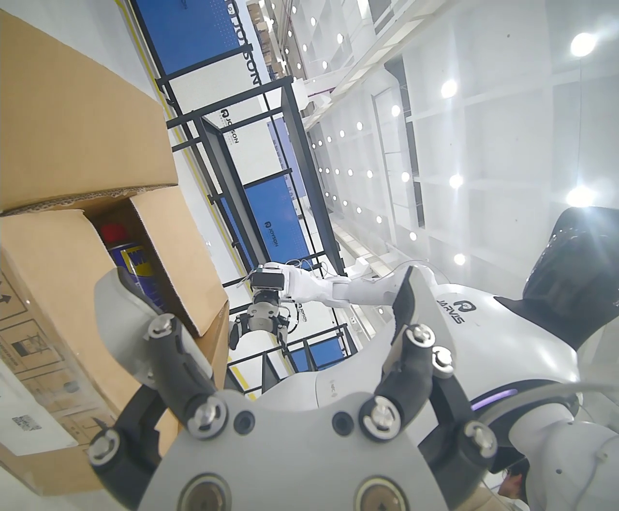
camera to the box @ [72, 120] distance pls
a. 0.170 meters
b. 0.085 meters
a

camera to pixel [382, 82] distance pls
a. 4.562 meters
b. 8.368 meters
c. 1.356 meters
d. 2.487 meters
a

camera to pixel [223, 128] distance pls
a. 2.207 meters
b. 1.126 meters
b

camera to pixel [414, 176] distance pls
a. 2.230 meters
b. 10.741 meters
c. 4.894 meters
c

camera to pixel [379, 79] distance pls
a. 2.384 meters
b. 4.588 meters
b

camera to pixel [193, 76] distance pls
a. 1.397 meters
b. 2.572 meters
b

